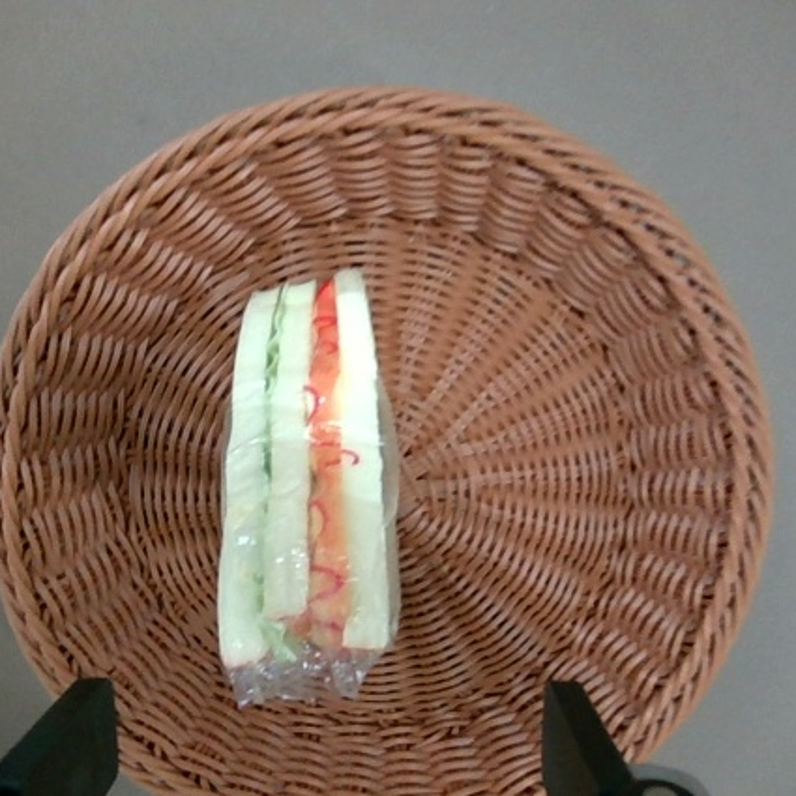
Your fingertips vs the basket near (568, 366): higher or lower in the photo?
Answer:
lower
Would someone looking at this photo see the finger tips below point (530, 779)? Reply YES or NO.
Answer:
NO
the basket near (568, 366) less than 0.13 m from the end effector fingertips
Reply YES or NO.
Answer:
NO
